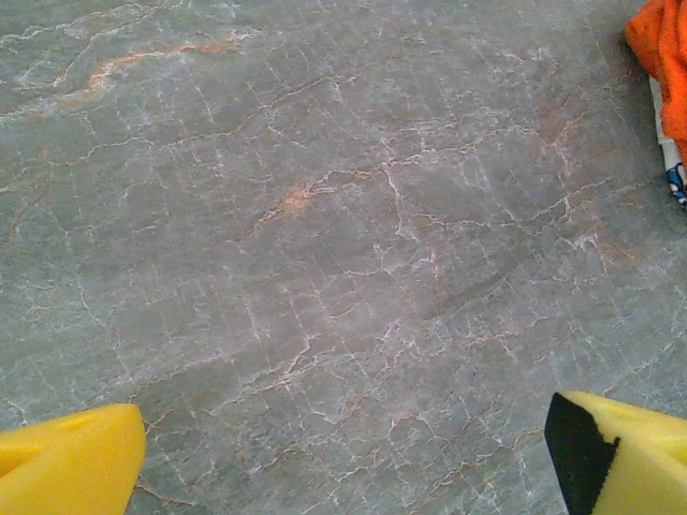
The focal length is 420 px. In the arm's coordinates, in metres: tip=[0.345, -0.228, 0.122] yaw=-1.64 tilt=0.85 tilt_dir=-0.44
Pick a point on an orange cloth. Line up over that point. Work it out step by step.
Orange cloth: pixel (657, 32)
Where the gripper would land: (255, 407)
Offset right in the picture ≈ 0.310 m
Offset up in the picture ≈ 0.290 m
Picture right, in the arm's axes = (cos(yaw), sin(yaw)) = (cos(-1.64), sin(-1.64)) = (-0.069, -0.998)
Picture up, in the arm's axes = (-sin(yaw), cos(yaw)) = (0.998, -0.069)
Move = offset right × picture right + offset up × picture up = 0.310 × (-0.069, -0.998) + 0.290 × (0.998, -0.069) = (0.268, -0.329) m
New position = tip + move = (0.345, -0.228) + (0.268, -0.329) = (0.613, -0.557) m
Length of the move = √(0.268² + (-0.329)²) = 0.424 m
Lined up to begin with (within 0.02 m)? 0.424 ≥ 0.02, so no
